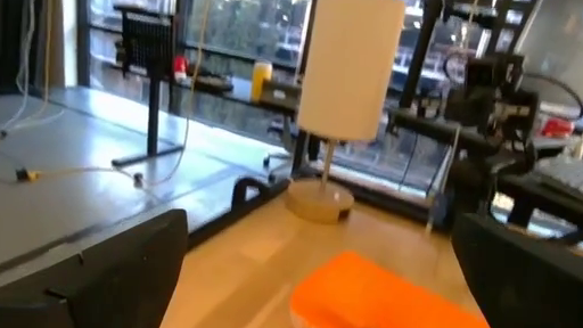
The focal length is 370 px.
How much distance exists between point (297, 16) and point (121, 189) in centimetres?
225.2

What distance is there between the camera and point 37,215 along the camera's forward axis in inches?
80.49

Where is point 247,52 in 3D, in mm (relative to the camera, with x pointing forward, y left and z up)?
(3802, 453, 1145)

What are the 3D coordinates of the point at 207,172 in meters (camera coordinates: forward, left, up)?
(3.043, 0.691, -0.070)

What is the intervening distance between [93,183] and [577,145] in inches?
105.06

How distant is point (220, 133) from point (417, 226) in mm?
3440

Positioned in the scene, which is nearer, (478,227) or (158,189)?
(478,227)

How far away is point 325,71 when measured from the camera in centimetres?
65.0

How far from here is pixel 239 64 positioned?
3866mm

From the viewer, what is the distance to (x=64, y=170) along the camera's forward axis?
2629 mm

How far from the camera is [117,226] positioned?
209.3 centimetres

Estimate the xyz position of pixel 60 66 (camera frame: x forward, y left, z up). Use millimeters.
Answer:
(4360, 2759, 1166)

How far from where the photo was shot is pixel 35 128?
329.0 cm

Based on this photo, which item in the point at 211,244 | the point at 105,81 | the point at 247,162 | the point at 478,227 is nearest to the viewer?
the point at 478,227

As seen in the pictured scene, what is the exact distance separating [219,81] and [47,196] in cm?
129.1

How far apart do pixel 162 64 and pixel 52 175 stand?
1084 mm

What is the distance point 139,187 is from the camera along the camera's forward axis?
101.83 inches

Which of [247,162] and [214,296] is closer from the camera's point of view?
[214,296]

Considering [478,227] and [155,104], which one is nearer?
[478,227]

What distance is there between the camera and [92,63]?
4608mm

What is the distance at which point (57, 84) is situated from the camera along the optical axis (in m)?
4.43

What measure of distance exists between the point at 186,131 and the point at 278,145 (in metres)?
0.97

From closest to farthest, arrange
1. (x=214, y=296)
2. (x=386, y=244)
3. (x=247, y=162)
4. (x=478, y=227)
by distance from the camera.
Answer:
(x=478, y=227) → (x=214, y=296) → (x=386, y=244) → (x=247, y=162)
